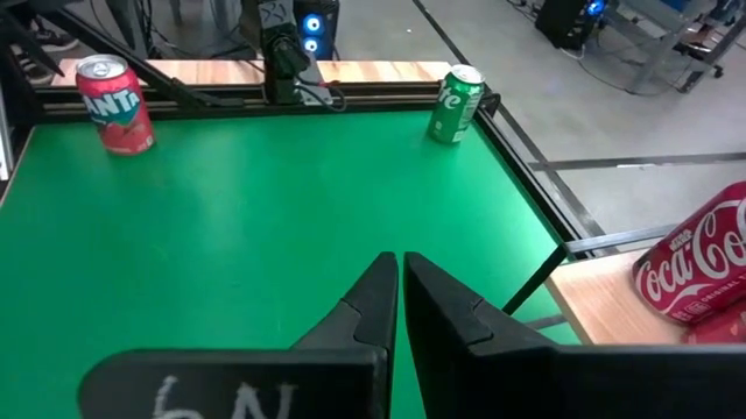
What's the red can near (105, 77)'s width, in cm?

Approximately 6.6 centimetres.

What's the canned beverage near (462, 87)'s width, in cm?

Approximately 6.2 centimetres.

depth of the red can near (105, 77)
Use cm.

I'd say 44.3 centimetres.

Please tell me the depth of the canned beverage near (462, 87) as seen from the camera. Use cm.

That's 58.5 centimetres.

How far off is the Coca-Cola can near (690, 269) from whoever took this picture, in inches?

About 10.9 inches.

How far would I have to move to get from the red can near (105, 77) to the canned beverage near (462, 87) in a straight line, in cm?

It's about 47.8 centimetres.

